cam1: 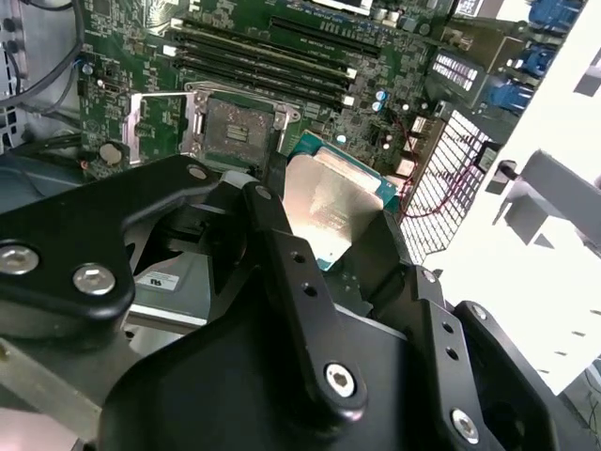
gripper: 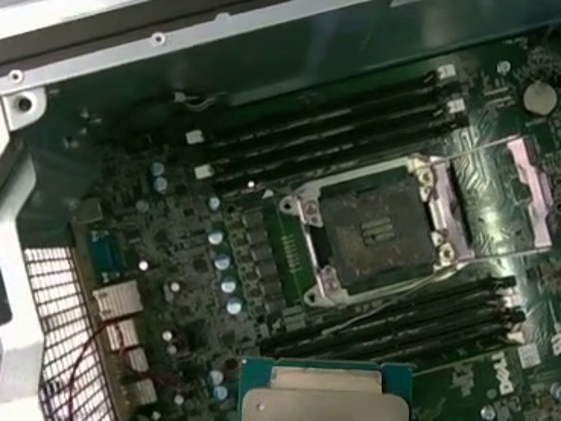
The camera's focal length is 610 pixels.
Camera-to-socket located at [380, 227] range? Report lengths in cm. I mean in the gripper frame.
35.2 cm.
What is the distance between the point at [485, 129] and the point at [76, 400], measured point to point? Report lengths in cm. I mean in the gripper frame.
26.6 cm.
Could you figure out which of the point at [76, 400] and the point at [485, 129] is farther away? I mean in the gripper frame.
The point at [485, 129].
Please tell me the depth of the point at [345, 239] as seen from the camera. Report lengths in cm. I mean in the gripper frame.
35.0 cm.
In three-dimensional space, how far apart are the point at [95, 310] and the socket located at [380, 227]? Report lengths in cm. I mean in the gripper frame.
16.6 cm.
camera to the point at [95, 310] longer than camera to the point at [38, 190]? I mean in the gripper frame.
Yes.
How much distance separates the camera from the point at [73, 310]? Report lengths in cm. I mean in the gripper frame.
29.3 cm.
